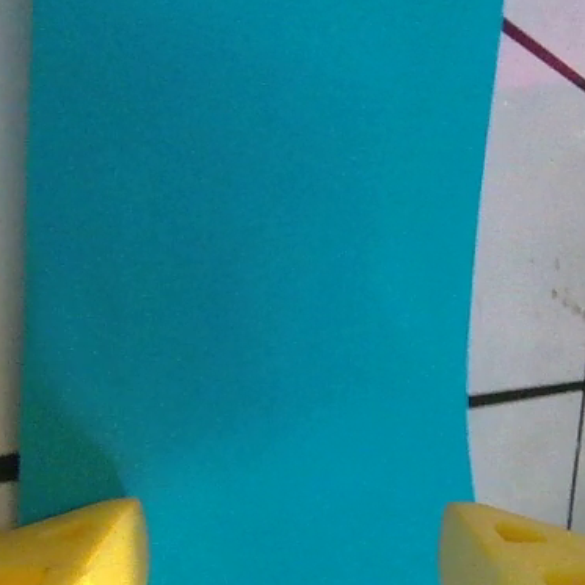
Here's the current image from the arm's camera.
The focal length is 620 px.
How far away is the turquoise sheet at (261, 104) from the hand's fingertips?
Answer:
Approx. 69 mm
